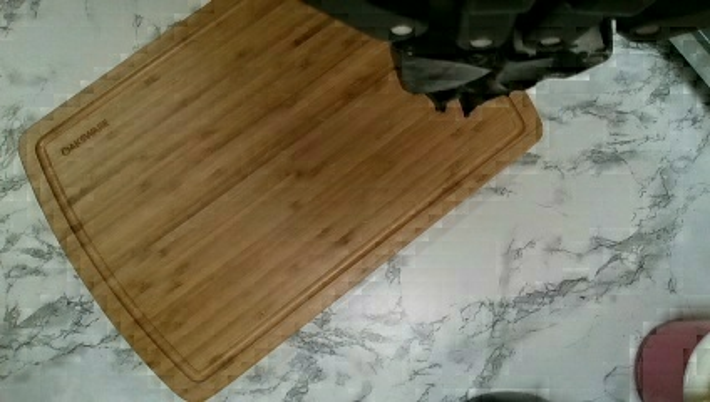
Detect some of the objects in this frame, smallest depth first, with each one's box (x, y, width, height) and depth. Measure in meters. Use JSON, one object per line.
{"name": "red bowl", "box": [635, 322, 75, 80], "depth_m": 0.423}
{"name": "wooden cutting board", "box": [20, 0, 521, 400], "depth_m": 0.465}

